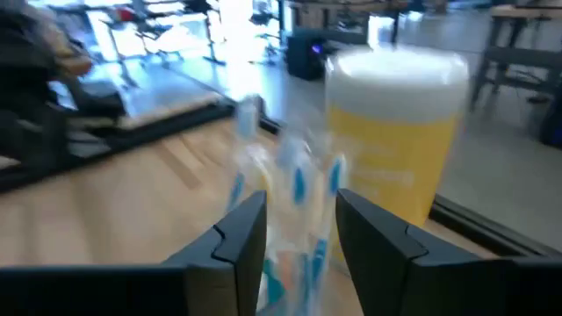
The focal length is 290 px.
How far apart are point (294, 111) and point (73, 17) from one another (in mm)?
3027

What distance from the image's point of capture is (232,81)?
341.3 centimetres

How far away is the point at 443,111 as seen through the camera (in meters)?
0.19

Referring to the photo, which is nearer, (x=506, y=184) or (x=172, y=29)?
(x=506, y=184)

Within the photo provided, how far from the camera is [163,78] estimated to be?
141.67 inches

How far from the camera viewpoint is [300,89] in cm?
311.0

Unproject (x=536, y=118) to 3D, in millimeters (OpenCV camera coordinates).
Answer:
(2146, -308, 2360)

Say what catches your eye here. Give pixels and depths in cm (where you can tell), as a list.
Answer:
- station [285, 219]
- jar [392, 132]: 19.9 cm

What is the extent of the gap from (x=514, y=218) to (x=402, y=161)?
1.70m

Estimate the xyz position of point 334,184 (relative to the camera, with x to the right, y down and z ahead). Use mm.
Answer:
(38, 21, 200)

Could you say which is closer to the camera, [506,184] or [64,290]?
[64,290]

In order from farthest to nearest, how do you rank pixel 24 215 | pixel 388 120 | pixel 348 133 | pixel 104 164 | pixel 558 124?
1. pixel 558 124
2. pixel 104 164
3. pixel 24 215
4. pixel 348 133
5. pixel 388 120

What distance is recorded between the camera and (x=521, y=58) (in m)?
2.25

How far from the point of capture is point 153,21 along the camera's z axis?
3.83 metres

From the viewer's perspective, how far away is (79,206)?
41.7cm

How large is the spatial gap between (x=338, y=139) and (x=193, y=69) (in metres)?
4.03

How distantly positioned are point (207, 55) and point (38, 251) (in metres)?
4.39

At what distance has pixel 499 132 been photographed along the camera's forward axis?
2.19 m
